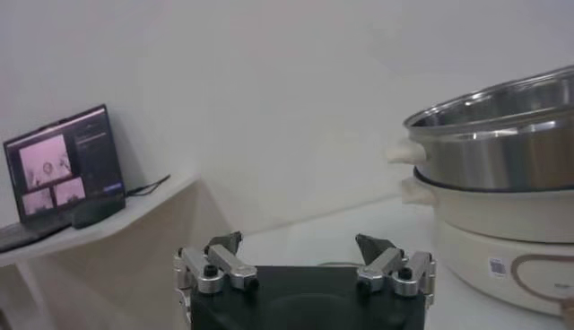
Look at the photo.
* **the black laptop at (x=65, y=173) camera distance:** 83.1cm
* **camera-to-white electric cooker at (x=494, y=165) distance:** 28.7cm
